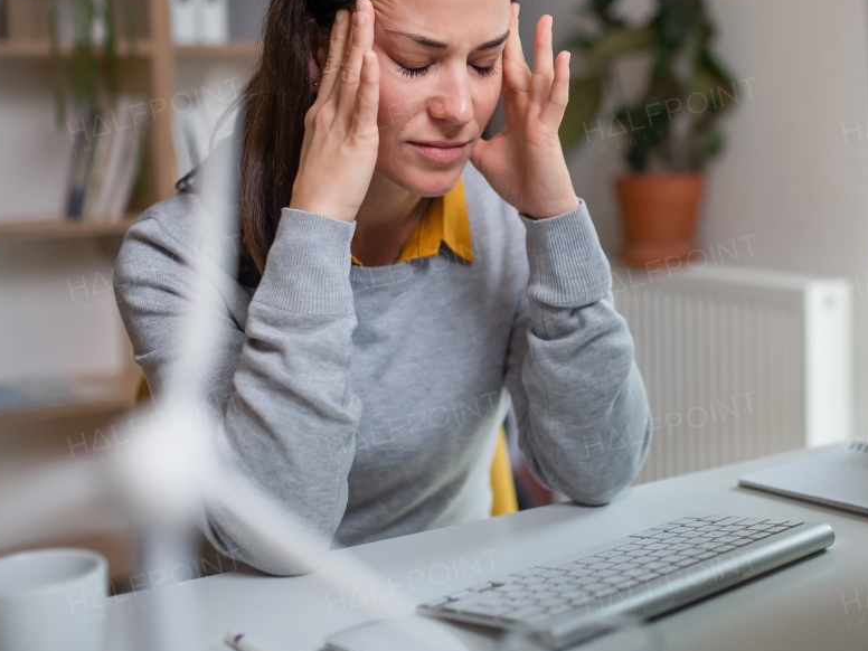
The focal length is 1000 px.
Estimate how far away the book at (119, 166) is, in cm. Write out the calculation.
Edge pixels: (134, 96), (109, 221)
Physical size: about 21.7 cm
Size in the image = sqrt((134 - 109)^2 + (221 - 96)^2) = 127 px
Distance from the camera = focal length * physical size / size in the image = 1000 * 21.7 / 127 = 170.9 cm
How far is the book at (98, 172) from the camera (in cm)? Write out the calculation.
Edge pixels: (110, 111), (92, 220)
Physical size: about 18.6 cm
Size in the image = sqrt((110 - 92)^2 + (220 - 111)^2) = 110 px
Distance from the camera = focal length * physical size / size in the image = 1000 * 18.6 / 110 = 169.1 cm
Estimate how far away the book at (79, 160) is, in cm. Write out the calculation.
Edge pixels: (89, 115), (69, 218)
Physical size: about 18.1 cm
Size in the image = sqrt((89 - 69)^2 + (218 - 115)^2) = 105 px
Distance from the camera = focal length * physical size / size in the image = 1000 * 18.1 / 105 = 172.4 cm
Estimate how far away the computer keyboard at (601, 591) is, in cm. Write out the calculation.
Edge pixels: (420, 609), (833, 533)
Physical size: about 23.4 cm
Size in the image = sqrt((833 - 420)^2 + (609 - 533)^2) = 420 px
Distance from the camera = focal length * physical size / size in the image = 1000 * 23.4 / 420 = 55.7 cm
